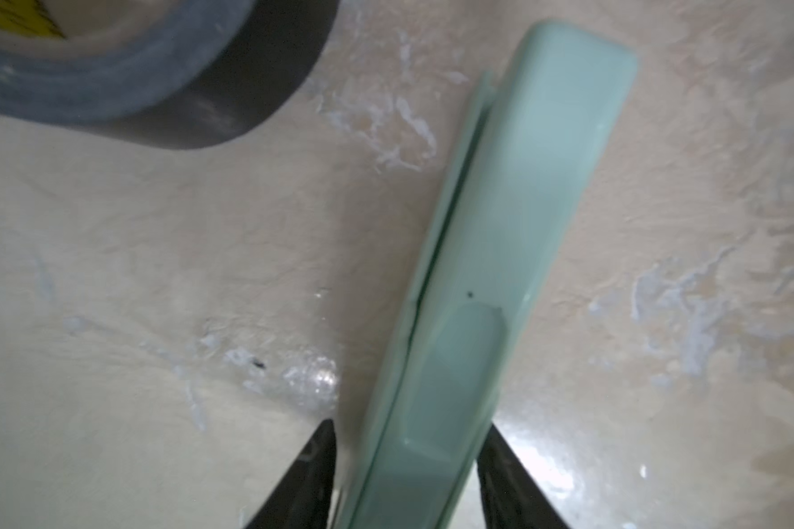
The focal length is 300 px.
Q: how about the black tape roll, up or down from the gripper's centerline in the gripper cam? Use a full sentence.
A: Per the wrist feed, pointing the jaws at the black tape roll needs a move up.
Q: what sideways move puts the gripper in line with the black tape roll? Give it in cm. Use a full sentence.
A: The lateral move that lines the hand up with the black tape roll is 4.3 cm to the left.
Q: Give the along-axis distance from the fingertip plane to the black tape roll. Give it in cm. Use a full sentence.
A: Only counting the approach direction, the black tape roll is forward of the fingertip plane by 0.9 cm.
